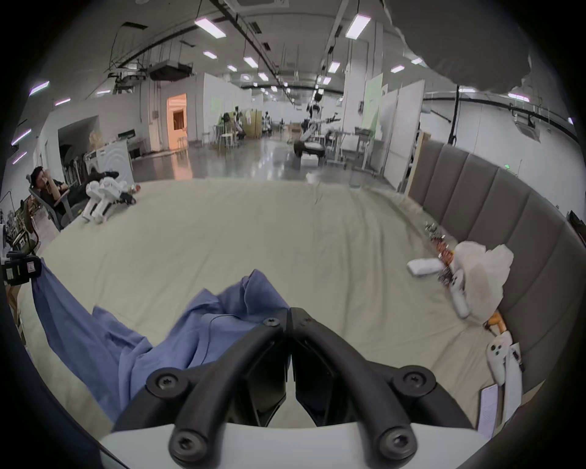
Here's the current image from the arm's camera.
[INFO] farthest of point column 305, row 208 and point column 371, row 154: Point column 371, row 154.
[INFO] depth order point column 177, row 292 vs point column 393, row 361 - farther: Point column 177, row 292.
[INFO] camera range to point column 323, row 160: 351.6 centimetres.
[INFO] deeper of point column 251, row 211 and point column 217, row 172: Point column 217, row 172.
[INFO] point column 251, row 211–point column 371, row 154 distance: 394.1 centimetres.
